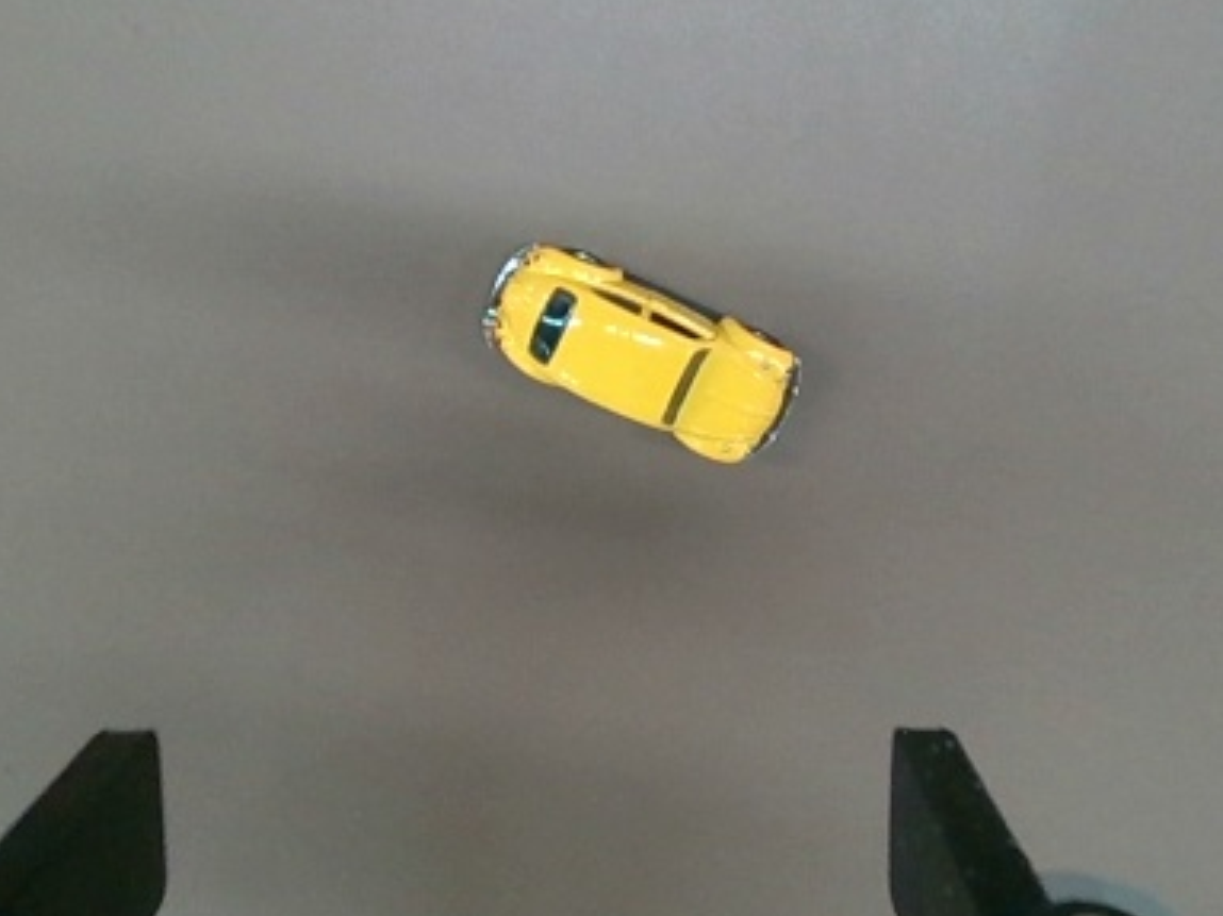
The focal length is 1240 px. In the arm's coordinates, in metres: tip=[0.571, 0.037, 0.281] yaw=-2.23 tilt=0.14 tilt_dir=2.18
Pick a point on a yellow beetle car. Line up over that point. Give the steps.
Yellow beetle car: at (579, 323)
Where the gripper would land: (606, 310)
Offset right in the picture ≈ -0.009 m
Offset up in the picture ≈ -0.005 m
Picture right, in the arm's axes = (cos(yaw), sin(yaw)) = (cos(-2.23), sin(-2.23)) = (-0.612, -0.790)
Picture up, in the arm's axes = (-sin(yaw), cos(yaw)) = (0.790, -0.612)
Move = offset right × picture right + offset up × picture up = -0.009 × (-0.612, -0.790) + (-0.005) × (0.790, -0.612) = (0.002, 0.010) m
New position = tip + move = (0.571, 0.037) + (0.002, 0.010) = (0.573, 0.047) m
Length of the move = √(0.002² + 0.010²) = 0.010 m
Lined up before moving (within 0.02 m)? 0.010 < 0.02, so yes
